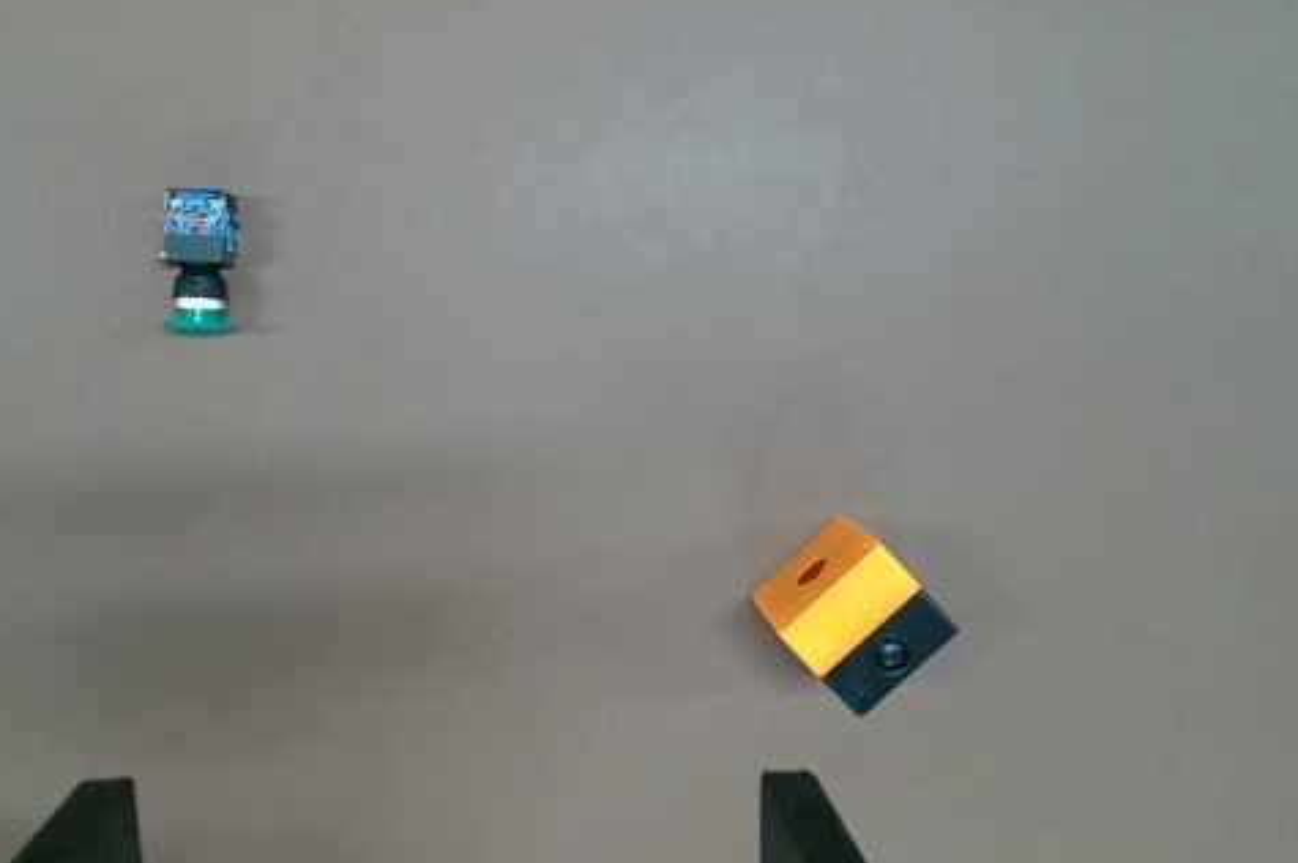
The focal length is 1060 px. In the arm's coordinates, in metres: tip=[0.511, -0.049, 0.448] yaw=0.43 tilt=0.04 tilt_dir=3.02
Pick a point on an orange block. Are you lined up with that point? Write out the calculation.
Orange block: pixel (845, 583)
Spot straight below the gripper: (521, 435)
Gap right in the picture ≈ 0.172 m
Gap up in the picture ≈ -0.070 m
Picture right, in the arm's axes = (cos(yaw), sin(yaw)) = (cos(0.43), sin(0.43)) = (0.909, 0.417)
Picture up, in the arm's axes = (-sin(yaw), cos(yaw)) = (-0.417, 0.909)
Move = gap right × picture right + gap up × picture up = 0.172 × (0.909, 0.417) + (-0.070) × (-0.417, 0.909) = (0.186, 0.008) m
Target = tip + move = (0.511, -0.049) + (0.186, 0.008) = (0.697, -0.041) m
Distance to move = √(0.186² + 0.008²) = 0.186 m
Lined up (within 0.02 m)? 0.186 ≥ 0.02, so no
